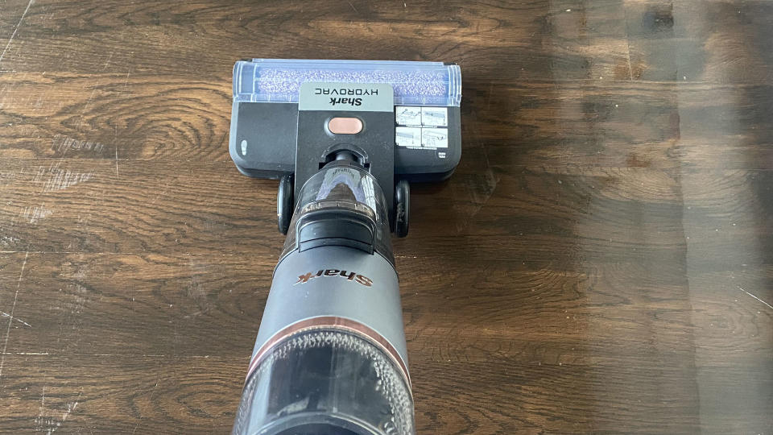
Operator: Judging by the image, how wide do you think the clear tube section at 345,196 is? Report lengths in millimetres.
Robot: 104
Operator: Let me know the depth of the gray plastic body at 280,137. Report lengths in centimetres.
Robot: 88.7
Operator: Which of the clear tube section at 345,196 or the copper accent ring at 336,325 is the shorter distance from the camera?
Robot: copper accent ring
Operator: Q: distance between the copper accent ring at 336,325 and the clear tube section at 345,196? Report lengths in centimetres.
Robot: 18.4
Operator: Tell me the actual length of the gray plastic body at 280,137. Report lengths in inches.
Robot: 10.5
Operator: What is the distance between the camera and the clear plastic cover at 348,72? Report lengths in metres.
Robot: 0.922
